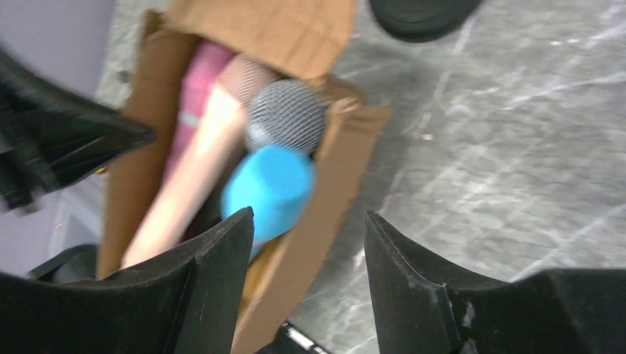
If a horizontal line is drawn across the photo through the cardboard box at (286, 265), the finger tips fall above it.
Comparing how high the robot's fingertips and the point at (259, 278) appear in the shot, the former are higher.
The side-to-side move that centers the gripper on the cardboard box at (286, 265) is 1.8 centimeters left.
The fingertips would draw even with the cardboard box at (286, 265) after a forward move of 1.9 centimeters.
